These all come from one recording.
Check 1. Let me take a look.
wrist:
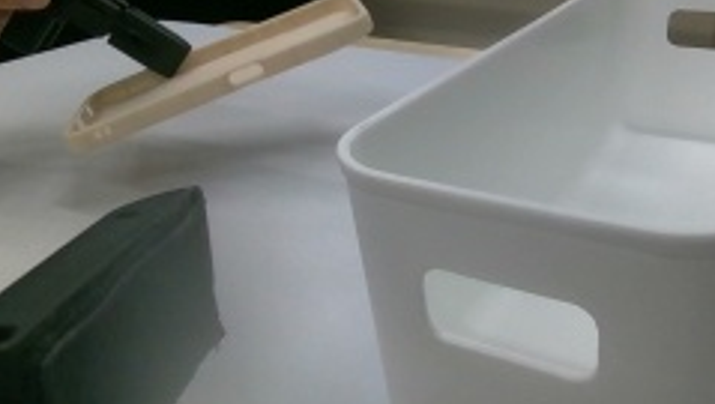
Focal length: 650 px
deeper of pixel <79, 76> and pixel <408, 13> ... Pixel <408, 13>.
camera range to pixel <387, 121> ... 176 mm.
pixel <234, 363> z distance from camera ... 241 mm.
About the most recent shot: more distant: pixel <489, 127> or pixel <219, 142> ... Pixel <219, 142>.
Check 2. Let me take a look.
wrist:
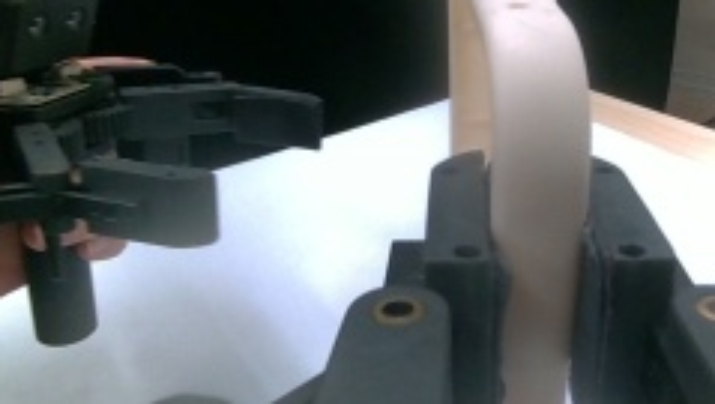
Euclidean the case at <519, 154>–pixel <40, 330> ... 268 mm.
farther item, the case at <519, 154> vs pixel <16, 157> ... Pixel <16, 157>.
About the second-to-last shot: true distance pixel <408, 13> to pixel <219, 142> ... 1482 mm.
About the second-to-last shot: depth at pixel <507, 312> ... 241 mm.
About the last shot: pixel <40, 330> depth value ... 293 mm.
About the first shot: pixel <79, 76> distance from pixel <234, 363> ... 429 mm.
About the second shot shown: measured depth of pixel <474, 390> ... 77 mm.
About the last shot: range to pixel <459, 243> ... 77 mm.
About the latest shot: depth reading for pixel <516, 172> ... 77 mm.
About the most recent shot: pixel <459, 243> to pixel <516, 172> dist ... 11 mm.
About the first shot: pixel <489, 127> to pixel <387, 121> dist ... 64 mm.
